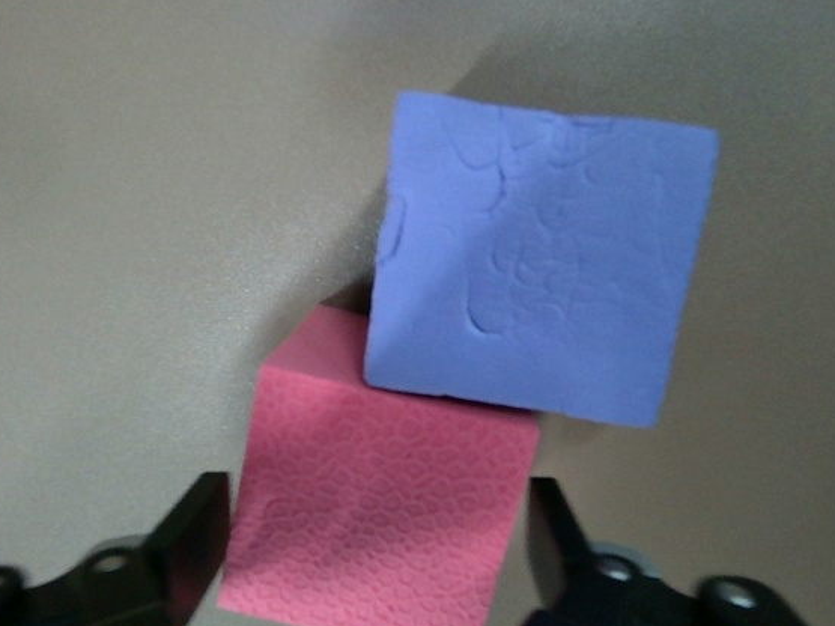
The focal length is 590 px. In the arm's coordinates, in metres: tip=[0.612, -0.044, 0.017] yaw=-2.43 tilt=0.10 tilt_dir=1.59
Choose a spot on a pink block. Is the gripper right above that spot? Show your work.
Pink block: at (373, 521)
Going straight down, the gripper lands at: (378, 512)
Error right in the picture: about 0.004 m
Error up in the picture: about 0.020 m
Picture right, in the arm's axes = (cos(yaw), sin(yaw)) = (cos(-2.43), sin(-2.43)) = (-0.757, -0.653)
Picture up, in the arm's axes = (-sin(yaw), cos(yaw)) = (0.653, -0.757)
Move = error right * picture right + error up * picture up = 0.004 * (-0.757, -0.653) + 0.020 * (0.653, -0.757) = (0.010, -0.018) m
Target = tip + move = (0.612, -0.044) + (0.010, -0.018) = (0.622, -0.062) m
Distance to move = sqrt(0.010^2 + (-0.018)^2) = 0.021 m
Lined up (within 0.02 m)? 0.021 >= 0.02, so no
